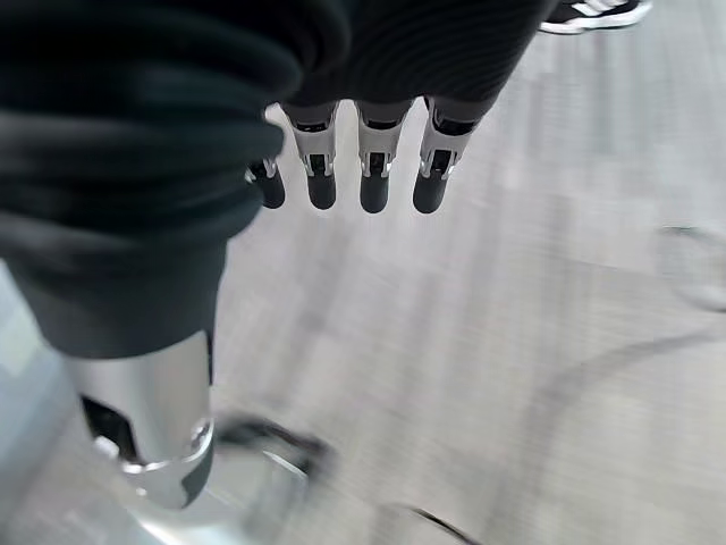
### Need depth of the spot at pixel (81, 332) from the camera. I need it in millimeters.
51

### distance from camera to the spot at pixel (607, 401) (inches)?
20.0

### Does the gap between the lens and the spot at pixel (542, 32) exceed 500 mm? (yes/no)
yes

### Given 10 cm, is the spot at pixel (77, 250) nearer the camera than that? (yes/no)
yes

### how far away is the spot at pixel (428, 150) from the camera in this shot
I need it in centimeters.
14.6

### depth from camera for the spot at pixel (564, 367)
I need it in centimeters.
52.8

